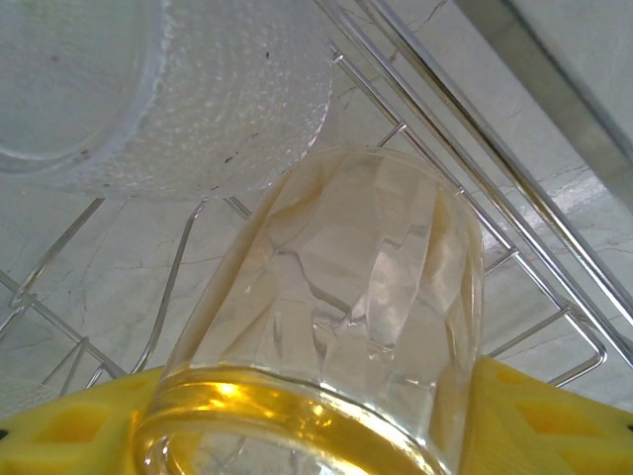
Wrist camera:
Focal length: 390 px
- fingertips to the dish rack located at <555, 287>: 130 mm
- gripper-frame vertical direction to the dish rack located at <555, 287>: down
